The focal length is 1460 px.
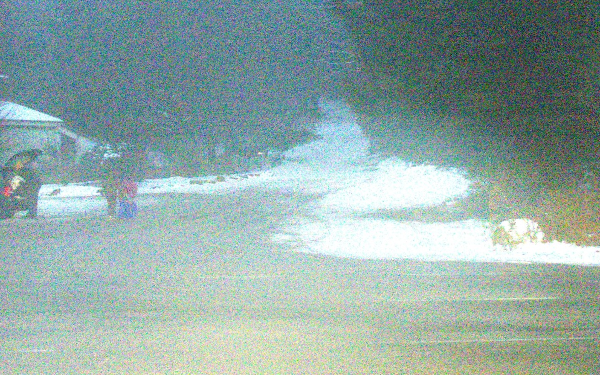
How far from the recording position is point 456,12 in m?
39.1

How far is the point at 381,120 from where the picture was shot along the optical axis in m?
41.4

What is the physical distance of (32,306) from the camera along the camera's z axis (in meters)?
14.6

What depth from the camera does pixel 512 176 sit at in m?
40.7

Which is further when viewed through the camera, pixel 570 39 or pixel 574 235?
pixel 570 39

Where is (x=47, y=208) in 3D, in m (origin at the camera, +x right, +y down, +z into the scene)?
(-6.91, 0.59, 39.94)

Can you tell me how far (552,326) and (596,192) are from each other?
575 inches

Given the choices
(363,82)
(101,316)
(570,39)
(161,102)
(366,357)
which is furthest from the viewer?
(161,102)

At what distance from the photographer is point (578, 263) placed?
73.4 feet

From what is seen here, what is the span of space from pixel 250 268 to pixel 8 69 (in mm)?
30830

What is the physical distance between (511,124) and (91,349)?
97.4 ft

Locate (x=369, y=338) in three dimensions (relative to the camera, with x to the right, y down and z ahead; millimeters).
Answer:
(576, 1242, 12091)

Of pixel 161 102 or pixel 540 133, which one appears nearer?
pixel 540 133

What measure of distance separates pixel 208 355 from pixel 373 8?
3316 cm

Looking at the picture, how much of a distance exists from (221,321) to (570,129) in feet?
92.4

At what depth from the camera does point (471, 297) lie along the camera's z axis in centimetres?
1614

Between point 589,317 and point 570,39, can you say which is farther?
point 570,39

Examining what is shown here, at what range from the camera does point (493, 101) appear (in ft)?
141

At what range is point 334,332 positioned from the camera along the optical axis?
12.8 m

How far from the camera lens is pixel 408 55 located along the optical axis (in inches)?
1722

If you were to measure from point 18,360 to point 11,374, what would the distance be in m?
0.65

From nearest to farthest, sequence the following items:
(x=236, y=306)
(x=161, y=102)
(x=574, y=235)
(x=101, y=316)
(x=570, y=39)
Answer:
(x=101, y=316), (x=236, y=306), (x=574, y=235), (x=570, y=39), (x=161, y=102)

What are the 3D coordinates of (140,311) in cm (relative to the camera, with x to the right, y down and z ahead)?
(-154, 119, 1416)
